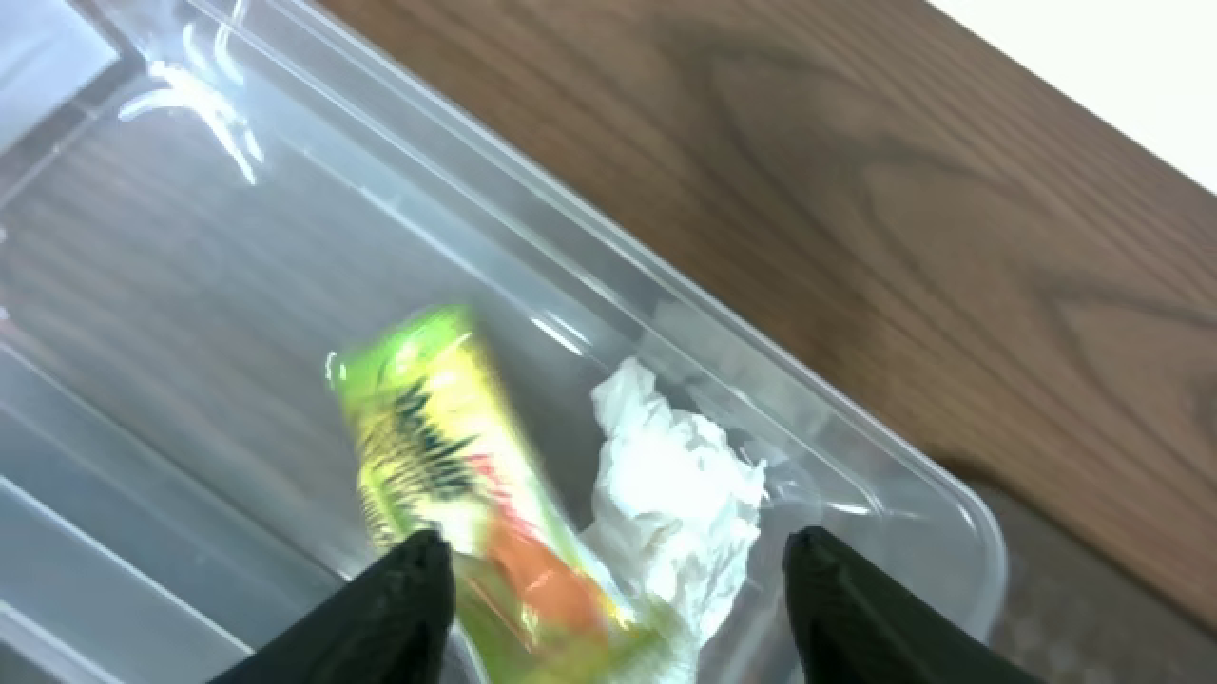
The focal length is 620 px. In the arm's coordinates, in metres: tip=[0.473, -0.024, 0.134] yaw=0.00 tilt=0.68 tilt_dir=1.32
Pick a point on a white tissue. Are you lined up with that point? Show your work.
White tissue: at (643, 504)
Where the gripper would land if lowered vertically: (536, 506)
Error right in the picture ≈ 0.029 m
Error up in the picture ≈ 0.003 m
Picture right, in the arm's axes = (cos(yaw), sin(yaw)) = (cos(0.00), sin(0.00)) = (1.000, 0.000)
Picture up, in the arm's axes = (-sin(yaw), cos(yaw)) = (0.000, 1.000)
Move = error right × picture right + error up × picture up = 0.029 × (1.000, 0.000) + 0.003 × (0.000, 1.000) = (0.029, 0.003) m
New position = tip + move = (0.473, -0.024) + (0.029, 0.003) = (0.502, -0.021) m
Length of the move = √(0.029² + 0.003²) = 0.029 m
Lined up (within 0.02 m)? 0.029 ≥ 0.02, so no
